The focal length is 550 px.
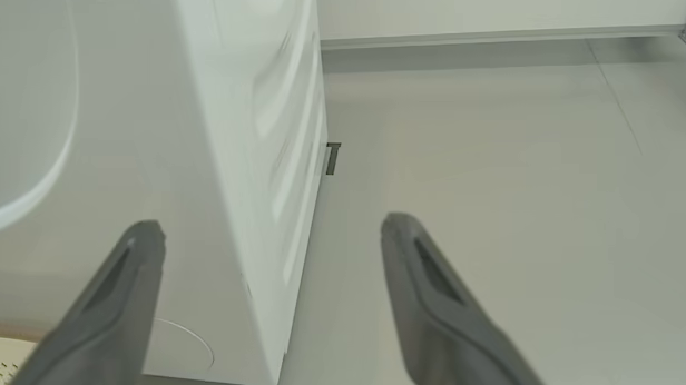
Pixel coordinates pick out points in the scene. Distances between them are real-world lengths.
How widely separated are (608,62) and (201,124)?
91.9 centimetres

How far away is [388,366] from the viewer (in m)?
0.60

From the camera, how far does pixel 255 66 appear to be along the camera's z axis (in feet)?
1.37

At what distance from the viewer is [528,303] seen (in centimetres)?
65.2

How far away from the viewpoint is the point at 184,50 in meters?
0.30

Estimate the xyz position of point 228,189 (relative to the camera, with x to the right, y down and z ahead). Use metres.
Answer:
(-0.078, -0.001, 0.374)

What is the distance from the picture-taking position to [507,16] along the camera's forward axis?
0.97 meters

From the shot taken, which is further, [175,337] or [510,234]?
[510,234]

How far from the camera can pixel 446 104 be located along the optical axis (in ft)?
3.18

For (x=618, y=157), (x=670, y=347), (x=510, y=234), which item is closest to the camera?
(x=670, y=347)

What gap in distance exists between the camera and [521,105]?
955mm

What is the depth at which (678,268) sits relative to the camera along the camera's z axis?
68.1cm

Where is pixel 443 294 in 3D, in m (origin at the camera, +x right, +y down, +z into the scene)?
(0.016, 0.016, 0.091)

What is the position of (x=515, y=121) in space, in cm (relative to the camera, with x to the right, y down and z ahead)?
(27.2, -11.2, 92.1)

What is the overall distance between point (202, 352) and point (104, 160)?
235 millimetres

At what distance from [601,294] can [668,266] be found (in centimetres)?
9.4

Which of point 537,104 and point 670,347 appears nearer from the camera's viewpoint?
point 670,347

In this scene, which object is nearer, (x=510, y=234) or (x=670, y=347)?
(x=670, y=347)

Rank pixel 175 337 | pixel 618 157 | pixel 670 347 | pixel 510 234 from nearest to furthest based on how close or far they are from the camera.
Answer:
pixel 175 337 → pixel 670 347 → pixel 510 234 → pixel 618 157

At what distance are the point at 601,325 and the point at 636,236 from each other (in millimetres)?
153

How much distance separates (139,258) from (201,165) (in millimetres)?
270

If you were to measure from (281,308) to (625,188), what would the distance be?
511mm

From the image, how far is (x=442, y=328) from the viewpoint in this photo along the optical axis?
0.08 m
